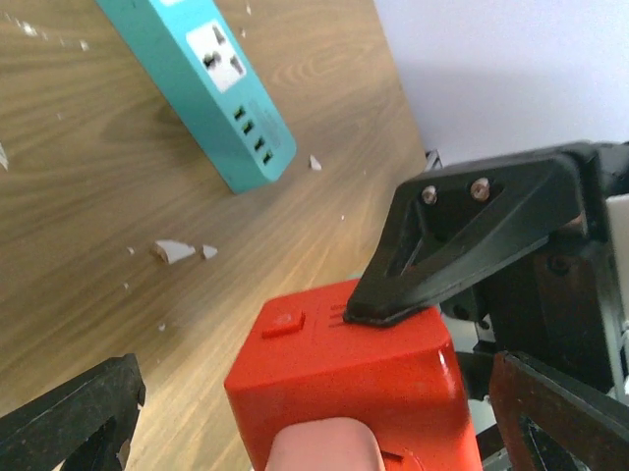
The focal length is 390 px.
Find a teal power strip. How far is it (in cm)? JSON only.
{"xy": [182, 39], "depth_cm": 20.1}
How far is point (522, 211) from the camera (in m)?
0.113
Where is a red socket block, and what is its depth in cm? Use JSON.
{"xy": [307, 365], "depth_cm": 9.6}
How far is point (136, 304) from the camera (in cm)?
18.9
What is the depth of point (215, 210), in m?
0.242
